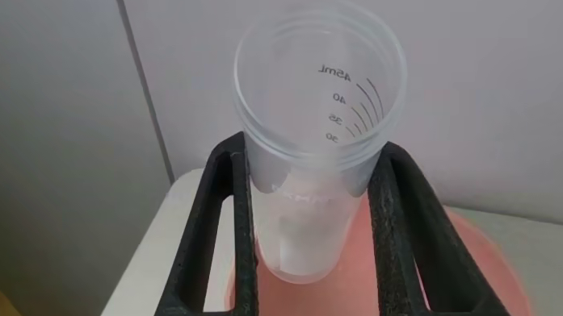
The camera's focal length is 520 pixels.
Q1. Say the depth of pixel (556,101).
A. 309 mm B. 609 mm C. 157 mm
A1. A. 309 mm

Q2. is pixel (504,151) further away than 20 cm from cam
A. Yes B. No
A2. A. Yes

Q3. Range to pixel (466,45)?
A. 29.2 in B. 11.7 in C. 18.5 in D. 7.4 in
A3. B. 11.7 in

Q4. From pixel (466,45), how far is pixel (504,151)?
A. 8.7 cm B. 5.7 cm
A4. A. 8.7 cm

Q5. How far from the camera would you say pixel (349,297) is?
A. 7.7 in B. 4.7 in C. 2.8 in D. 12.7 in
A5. D. 12.7 in

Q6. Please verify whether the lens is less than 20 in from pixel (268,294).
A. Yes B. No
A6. A. Yes

